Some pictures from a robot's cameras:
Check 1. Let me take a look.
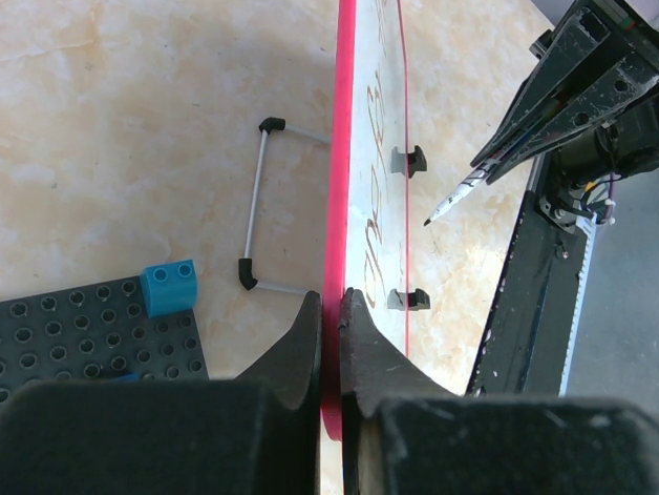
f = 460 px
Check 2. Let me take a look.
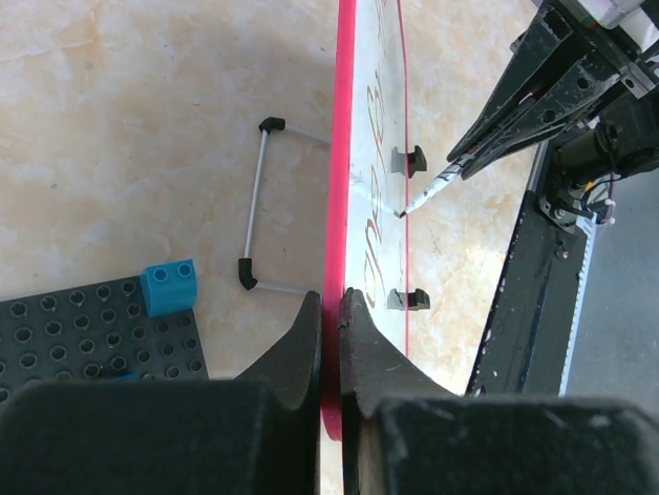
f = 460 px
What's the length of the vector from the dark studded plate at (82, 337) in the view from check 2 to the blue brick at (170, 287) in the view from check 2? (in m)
about 0.064 m

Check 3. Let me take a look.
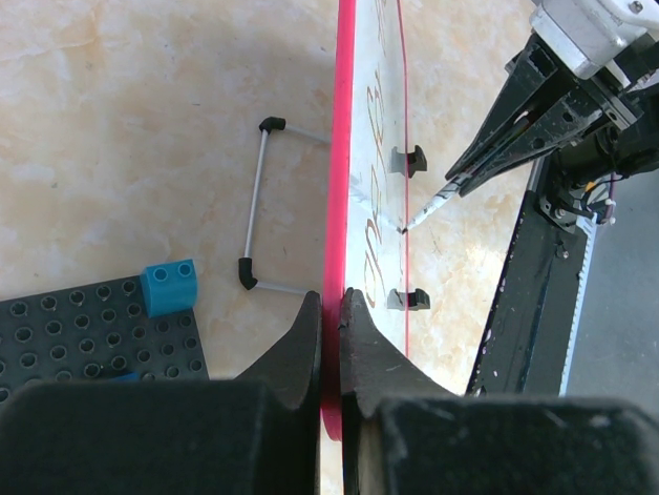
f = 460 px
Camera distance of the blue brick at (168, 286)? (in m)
about 0.299 m

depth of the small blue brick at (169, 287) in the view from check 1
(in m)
about 0.300 m

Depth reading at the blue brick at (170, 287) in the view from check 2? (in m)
about 0.300 m

